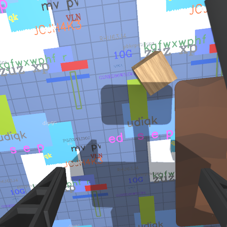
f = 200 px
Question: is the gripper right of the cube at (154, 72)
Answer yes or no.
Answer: no

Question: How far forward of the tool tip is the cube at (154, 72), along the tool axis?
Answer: 10.4 centimeters

